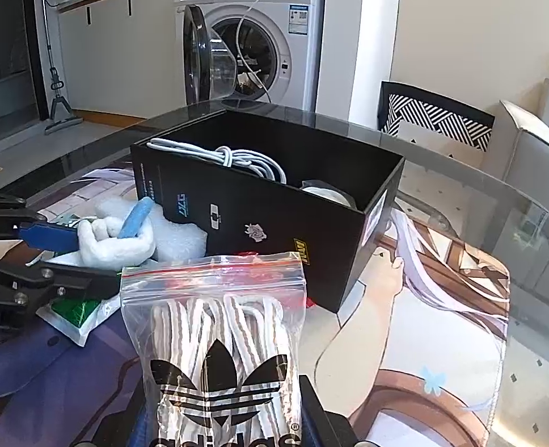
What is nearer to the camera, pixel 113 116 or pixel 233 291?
pixel 233 291

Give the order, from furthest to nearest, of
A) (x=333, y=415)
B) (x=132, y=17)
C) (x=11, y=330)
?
(x=132, y=17), (x=11, y=330), (x=333, y=415)

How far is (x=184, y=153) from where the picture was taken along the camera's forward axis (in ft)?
0.763

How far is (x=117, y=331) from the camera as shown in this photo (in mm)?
186

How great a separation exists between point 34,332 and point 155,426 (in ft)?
0.489

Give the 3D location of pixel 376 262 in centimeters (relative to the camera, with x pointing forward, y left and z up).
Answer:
(26.6, -8.1, -2.8)

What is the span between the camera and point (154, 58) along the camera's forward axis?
1553mm

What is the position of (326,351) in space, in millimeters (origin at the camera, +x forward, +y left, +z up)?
(190, -32, -72)

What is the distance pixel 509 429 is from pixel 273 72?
4.069 feet

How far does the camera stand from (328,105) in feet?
3.903

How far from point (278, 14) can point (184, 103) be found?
2.415 ft

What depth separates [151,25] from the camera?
4.750 feet

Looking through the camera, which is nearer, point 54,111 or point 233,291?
point 233,291

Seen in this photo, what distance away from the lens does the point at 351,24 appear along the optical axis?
1.001 meters

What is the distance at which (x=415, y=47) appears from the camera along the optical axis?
53.60 inches

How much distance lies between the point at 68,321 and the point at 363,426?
0.585 feet

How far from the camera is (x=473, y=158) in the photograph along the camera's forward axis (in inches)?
55.71

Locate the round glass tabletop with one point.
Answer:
(548,304)
